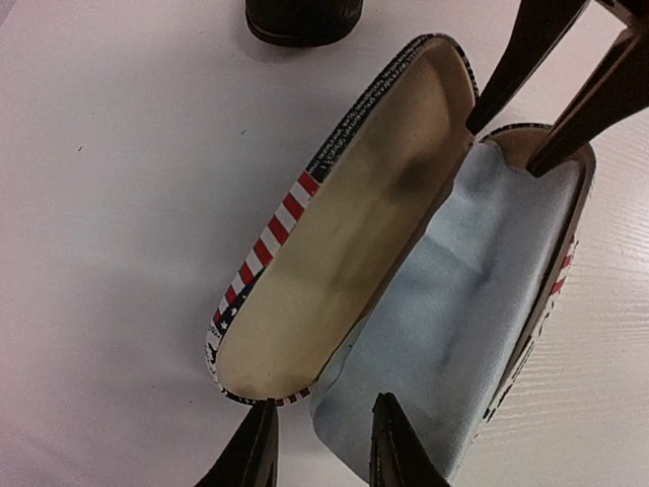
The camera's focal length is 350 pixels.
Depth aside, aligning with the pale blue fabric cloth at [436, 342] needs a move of forty-one millimetres right and ten millimetres up.
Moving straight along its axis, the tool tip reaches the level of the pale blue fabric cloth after twenty-one millimetres.
